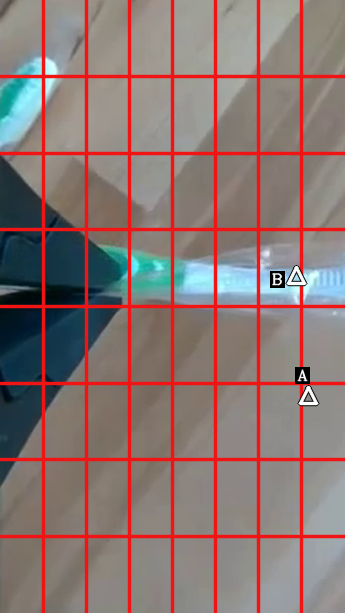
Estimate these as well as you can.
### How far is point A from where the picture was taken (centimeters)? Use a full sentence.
The depth at point A is 14 centimetres.

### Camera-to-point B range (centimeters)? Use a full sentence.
By my estimate, point B is 14 centimetres from the camera.

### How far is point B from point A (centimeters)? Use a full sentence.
distance from point B to point A is roughly 3 centimetres

